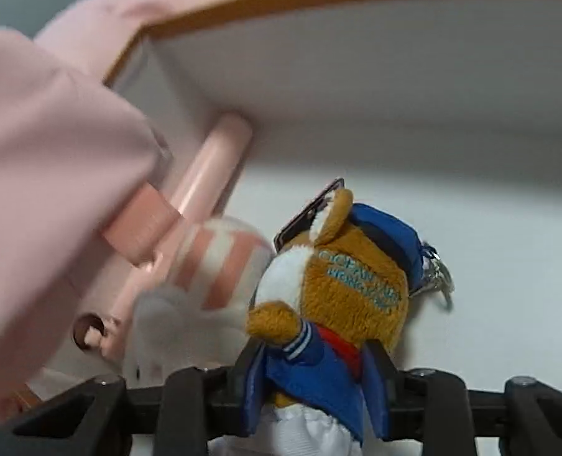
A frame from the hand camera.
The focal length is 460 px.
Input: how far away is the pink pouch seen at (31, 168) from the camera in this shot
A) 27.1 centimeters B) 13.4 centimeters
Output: B)
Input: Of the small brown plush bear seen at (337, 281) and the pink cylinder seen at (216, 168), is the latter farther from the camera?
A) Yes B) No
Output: A)
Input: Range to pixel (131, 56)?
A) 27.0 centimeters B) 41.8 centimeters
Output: A)
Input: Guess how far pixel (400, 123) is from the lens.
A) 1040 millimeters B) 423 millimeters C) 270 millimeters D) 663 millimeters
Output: C)
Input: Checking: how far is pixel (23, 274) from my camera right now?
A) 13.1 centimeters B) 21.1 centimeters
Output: A)
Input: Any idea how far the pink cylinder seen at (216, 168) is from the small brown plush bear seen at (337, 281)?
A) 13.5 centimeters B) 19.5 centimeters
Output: B)
